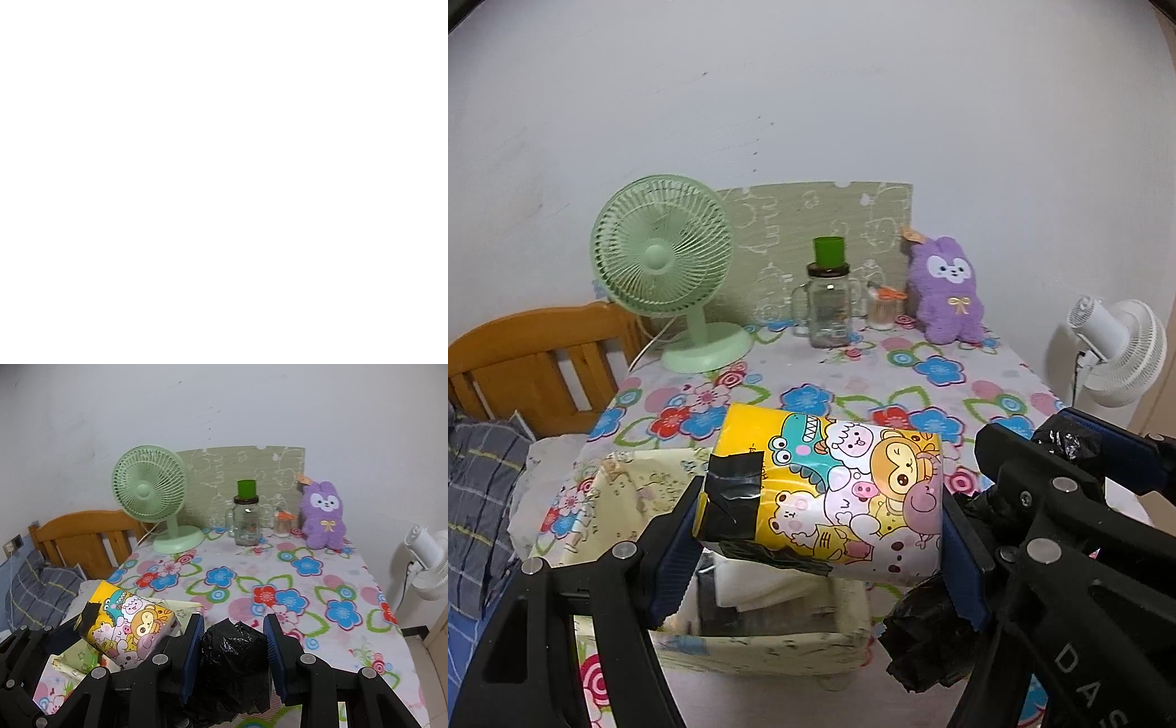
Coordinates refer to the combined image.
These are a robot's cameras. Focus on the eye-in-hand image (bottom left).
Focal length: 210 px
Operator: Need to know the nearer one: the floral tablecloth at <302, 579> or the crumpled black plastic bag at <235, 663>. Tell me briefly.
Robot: Closer: the crumpled black plastic bag
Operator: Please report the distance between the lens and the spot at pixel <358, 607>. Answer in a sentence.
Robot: The camera is 34.4 cm from the spot at pixel <358, 607>.
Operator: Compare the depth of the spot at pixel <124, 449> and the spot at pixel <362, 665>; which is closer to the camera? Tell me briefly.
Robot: The spot at pixel <362, 665>, I think.
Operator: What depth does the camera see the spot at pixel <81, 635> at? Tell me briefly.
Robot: Approximately 11.6 cm.
